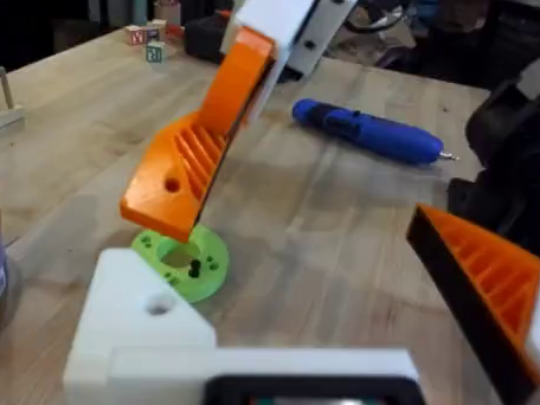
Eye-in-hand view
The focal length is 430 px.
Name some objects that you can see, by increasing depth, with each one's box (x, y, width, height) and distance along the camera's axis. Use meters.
green plastic ring: [131, 225, 98, 78], 0.352 m
blue electric screwdriver: [292, 98, 166, 67], 0.556 m
wooden letter block: [146, 41, 19, 23], 0.809 m
wooden letter block: [126, 25, 21, 20], 0.887 m
wooden letter block: [146, 26, 15, 17], 0.899 m
wooden letter block: [148, 19, 19, 21], 0.925 m

